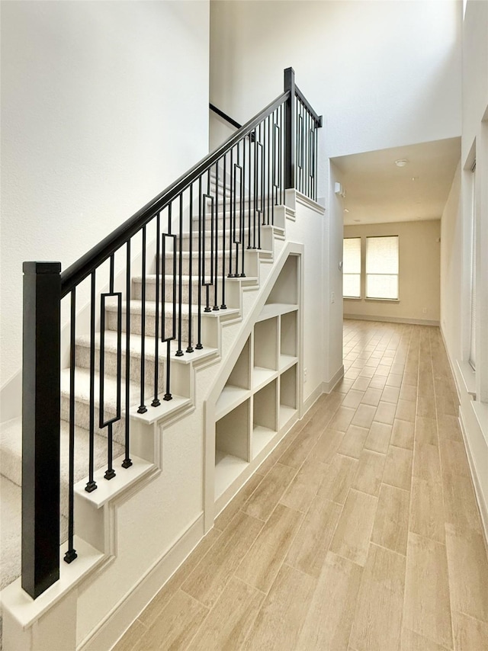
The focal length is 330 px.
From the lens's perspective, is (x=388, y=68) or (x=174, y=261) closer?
(x=174, y=261)

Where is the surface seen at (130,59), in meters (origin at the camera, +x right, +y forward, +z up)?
(-0.90, 2.61, 2.10)

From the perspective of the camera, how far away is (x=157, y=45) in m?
2.88

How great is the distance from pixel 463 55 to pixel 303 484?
12.4 feet

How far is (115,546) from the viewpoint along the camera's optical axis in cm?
124

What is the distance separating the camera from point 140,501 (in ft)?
4.46

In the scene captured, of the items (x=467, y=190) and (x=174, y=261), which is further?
(x=467, y=190)

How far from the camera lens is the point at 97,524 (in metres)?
1.21

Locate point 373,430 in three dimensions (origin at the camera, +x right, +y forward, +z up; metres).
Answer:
(1.16, 2.97, -0.94)

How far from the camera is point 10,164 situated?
1867 millimetres

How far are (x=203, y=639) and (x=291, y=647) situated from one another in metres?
0.33

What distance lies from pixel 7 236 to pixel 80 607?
1.81 m

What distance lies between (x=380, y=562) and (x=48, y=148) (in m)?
2.95

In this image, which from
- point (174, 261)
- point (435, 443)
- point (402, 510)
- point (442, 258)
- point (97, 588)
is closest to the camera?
point (97, 588)

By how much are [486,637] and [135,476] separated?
1.48 meters

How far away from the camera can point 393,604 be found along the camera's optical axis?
4.58ft

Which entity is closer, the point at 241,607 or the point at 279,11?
the point at 241,607

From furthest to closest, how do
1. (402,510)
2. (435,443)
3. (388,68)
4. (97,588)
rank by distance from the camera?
(388,68), (435,443), (402,510), (97,588)

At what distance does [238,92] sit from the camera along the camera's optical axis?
429 centimetres

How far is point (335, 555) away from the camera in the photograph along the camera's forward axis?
165cm

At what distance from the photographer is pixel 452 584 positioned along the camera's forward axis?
1.49 m

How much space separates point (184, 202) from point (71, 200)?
1318mm

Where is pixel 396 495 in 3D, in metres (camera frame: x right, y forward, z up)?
(0.96, 2.10, -1.07)
